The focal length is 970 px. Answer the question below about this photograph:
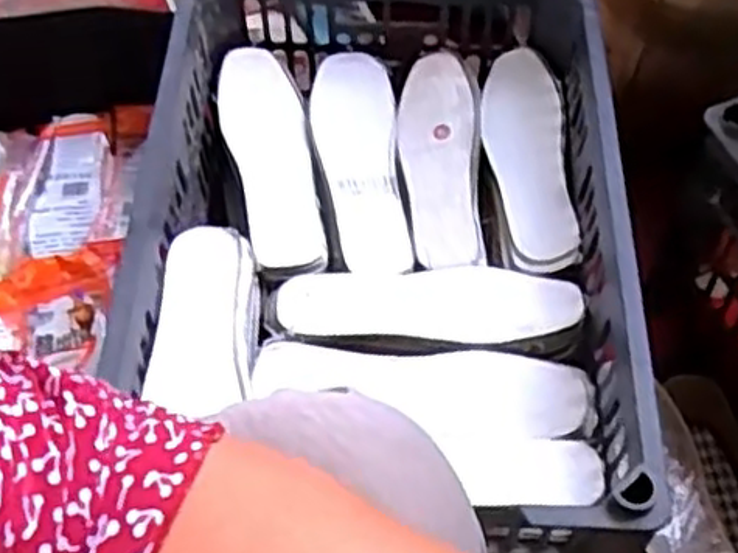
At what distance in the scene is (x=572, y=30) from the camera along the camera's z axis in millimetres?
828

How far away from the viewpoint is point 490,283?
2.437ft

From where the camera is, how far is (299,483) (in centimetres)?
30.8

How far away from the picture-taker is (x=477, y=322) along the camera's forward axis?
715mm

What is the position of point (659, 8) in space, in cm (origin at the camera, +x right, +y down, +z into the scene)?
(25.3, -23.3, 83.6)

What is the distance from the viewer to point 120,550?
0.277 meters

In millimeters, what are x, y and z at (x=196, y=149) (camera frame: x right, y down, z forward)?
(-146, -107, 818)

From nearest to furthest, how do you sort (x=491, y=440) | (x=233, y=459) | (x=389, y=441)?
(x=233, y=459)
(x=389, y=441)
(x=491, y=440)

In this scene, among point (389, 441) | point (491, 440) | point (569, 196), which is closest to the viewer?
point (389, 441)

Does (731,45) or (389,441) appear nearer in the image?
(389,441)

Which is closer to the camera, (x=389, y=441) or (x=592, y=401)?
(x=389, y=441)

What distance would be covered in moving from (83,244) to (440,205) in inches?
14.14

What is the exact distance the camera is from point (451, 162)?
2.708 ft

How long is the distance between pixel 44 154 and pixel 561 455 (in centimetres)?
64.6

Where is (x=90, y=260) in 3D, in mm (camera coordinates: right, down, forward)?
(-262, -15, 914)

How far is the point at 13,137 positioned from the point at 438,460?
786mm

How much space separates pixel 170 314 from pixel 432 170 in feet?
0.871

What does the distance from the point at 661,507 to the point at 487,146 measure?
1.238 ft

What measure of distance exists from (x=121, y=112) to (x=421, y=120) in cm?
36.5

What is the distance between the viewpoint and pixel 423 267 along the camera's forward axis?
754 mm

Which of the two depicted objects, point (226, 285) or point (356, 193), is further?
point (356, 193)

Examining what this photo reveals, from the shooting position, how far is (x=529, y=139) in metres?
0.832

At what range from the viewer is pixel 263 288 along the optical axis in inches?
29.77
